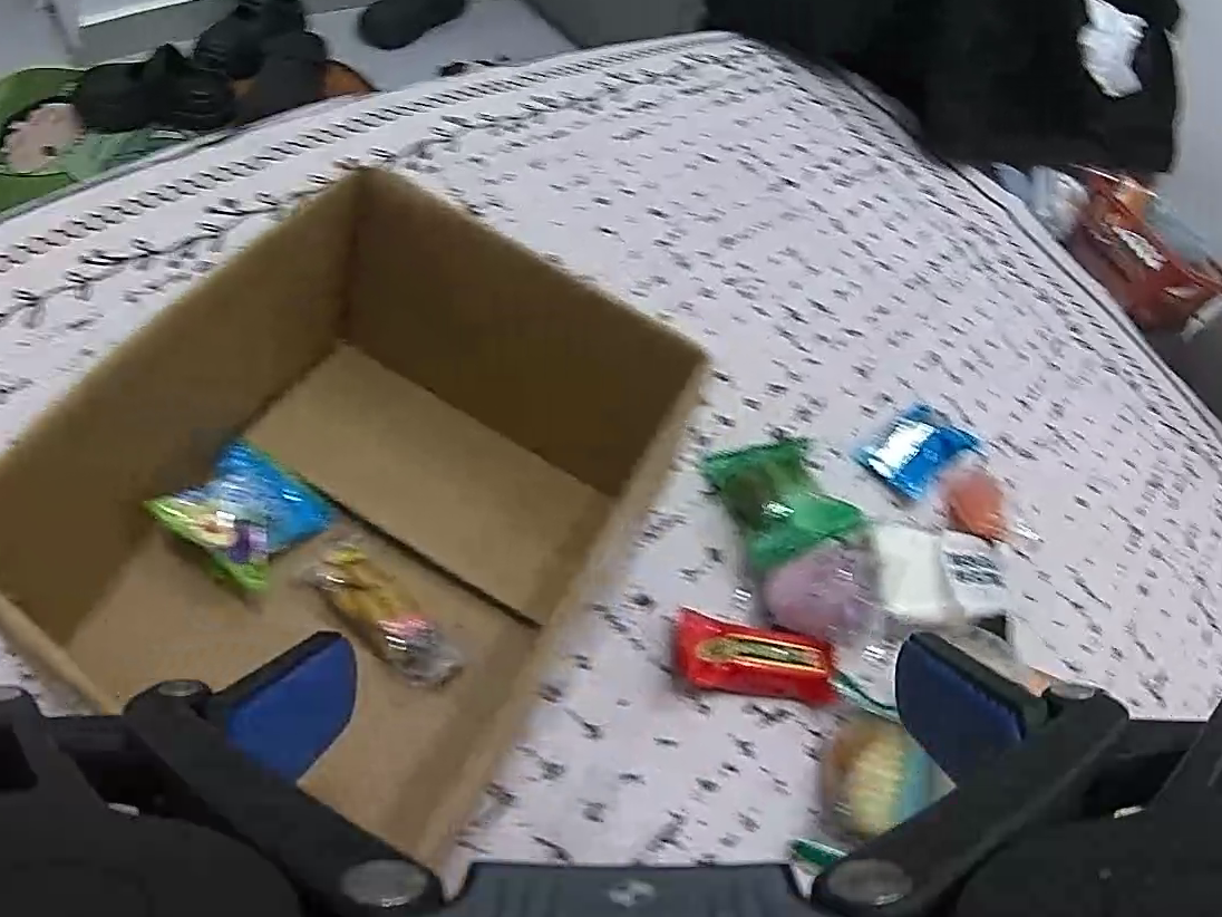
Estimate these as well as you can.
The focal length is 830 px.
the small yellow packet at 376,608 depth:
26.9 cm
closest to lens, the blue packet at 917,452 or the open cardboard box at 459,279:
the open cardboard box
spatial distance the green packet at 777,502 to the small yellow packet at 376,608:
16.7 cm
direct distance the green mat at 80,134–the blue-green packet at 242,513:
103.4 cm
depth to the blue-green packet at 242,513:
26.1 cm
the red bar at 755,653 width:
2.6 cm
